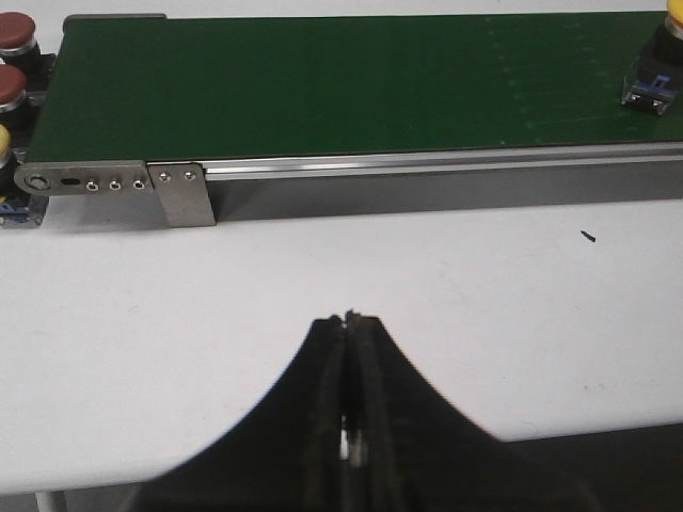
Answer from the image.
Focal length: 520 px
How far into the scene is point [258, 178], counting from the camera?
approximately 354 millimetres

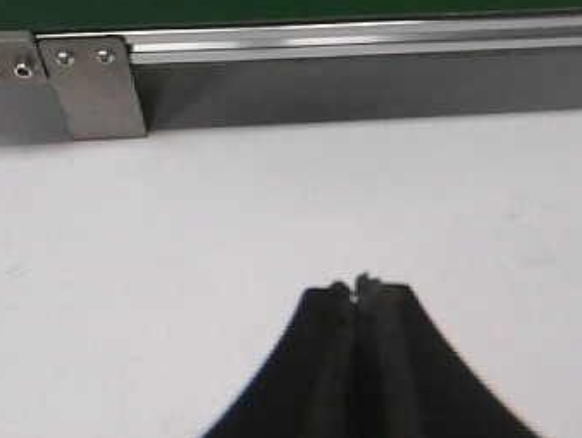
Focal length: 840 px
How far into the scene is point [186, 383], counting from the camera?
approximately 341 millimetres

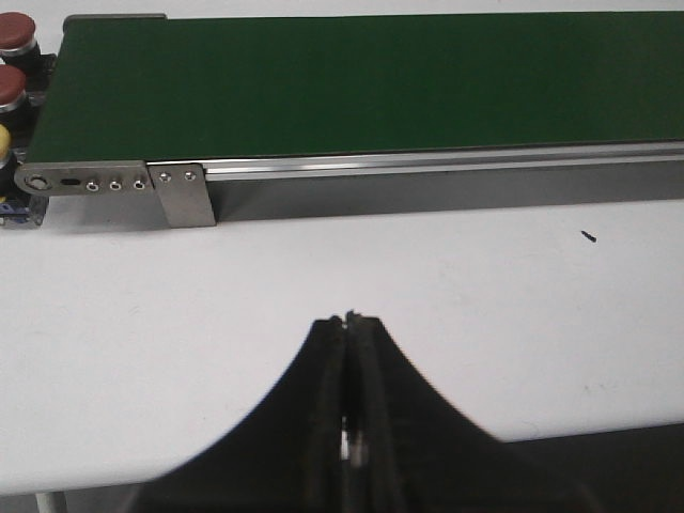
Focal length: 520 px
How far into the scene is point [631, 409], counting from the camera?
approximately 331 millimetres

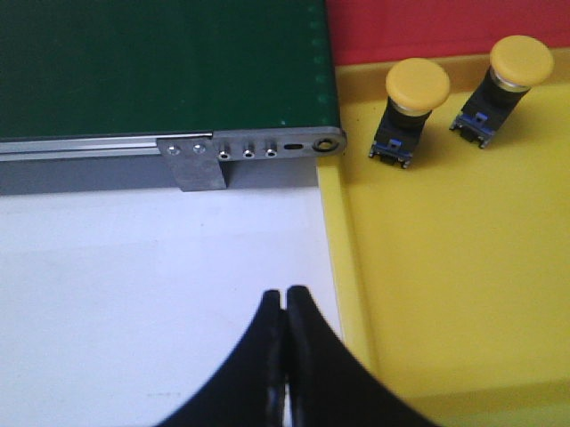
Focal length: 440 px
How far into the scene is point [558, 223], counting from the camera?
approximately 306 millimetres

